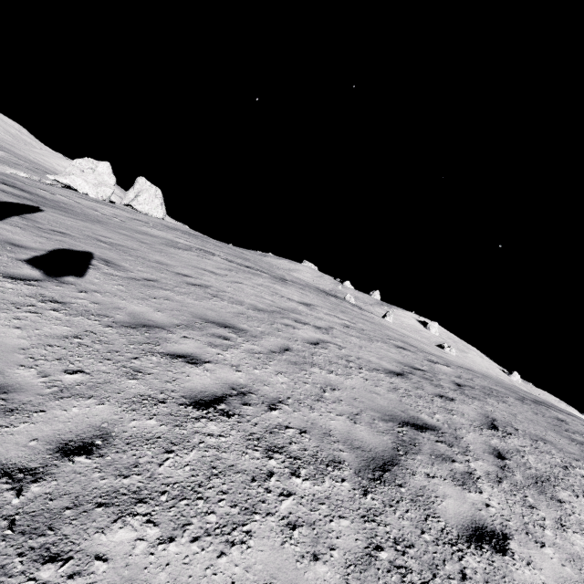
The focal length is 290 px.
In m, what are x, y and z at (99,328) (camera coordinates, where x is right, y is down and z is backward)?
(-2.83, 0.54, -4.30)

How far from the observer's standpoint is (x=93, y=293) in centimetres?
545

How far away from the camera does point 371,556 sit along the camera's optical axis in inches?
93.8

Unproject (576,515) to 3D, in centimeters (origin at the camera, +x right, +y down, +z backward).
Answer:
(385, 302, -396)

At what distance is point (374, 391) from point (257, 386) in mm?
2652

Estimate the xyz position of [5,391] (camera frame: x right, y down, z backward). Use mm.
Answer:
(-2574, 899, -2627)

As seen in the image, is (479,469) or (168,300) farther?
(168,300)

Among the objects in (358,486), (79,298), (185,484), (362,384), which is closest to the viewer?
(185,484)

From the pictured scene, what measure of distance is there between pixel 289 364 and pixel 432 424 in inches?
108

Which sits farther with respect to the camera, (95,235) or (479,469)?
(95,235)

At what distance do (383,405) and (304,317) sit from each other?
5164 mm

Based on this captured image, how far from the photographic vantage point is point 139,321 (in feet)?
16.4

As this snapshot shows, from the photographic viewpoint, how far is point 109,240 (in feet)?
35.3

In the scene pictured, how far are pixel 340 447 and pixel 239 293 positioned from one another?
706 cm

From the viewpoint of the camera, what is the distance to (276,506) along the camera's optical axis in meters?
2.51

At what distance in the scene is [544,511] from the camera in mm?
3791

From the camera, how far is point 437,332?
243 feet

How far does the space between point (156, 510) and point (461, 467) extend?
4.01m

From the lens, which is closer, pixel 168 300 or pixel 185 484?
pixel 185 484

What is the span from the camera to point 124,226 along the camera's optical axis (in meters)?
15.4

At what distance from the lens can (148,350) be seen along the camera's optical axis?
4199 mm

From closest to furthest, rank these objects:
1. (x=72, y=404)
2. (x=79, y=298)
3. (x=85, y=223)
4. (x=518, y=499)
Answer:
(x=72, y=404), (x=518, y=499), (x=79, y=298), (x=85, y=223)

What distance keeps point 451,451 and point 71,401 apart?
5041mm
